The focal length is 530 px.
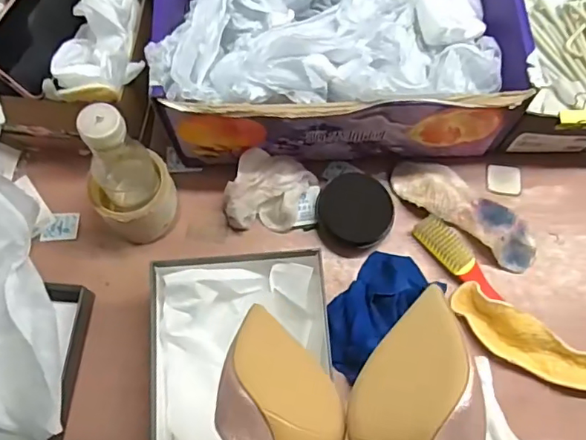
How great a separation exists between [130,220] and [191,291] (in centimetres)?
10.7

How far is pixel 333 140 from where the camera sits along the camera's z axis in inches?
24.62

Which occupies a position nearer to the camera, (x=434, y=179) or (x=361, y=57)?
(x=361, y=57)

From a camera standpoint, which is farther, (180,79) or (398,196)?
(398,196)

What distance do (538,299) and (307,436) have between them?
1.388 feet

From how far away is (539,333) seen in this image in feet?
1.882

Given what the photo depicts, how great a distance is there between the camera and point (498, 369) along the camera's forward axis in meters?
0.582

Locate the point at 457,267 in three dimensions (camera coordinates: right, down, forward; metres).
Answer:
(0.193, 0.056, 0.617)

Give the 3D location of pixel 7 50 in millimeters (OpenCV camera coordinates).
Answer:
(-327, -193, 628)

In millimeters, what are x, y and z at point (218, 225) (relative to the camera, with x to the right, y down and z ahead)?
(-91, 8, 656)

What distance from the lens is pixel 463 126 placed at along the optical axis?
0.604 meters

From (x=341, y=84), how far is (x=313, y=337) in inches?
10.92

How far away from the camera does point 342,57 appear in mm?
596

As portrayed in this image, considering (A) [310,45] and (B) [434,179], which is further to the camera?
(B) [434,179]

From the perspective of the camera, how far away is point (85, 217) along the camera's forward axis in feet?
2.193

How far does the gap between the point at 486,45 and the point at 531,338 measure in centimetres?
33.9

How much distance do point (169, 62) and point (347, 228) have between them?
26.5 centimetres

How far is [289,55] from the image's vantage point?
1.884 feet

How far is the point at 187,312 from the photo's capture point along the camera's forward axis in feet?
1.785

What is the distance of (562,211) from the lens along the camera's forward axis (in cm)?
66.1

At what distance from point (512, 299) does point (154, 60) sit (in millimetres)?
476
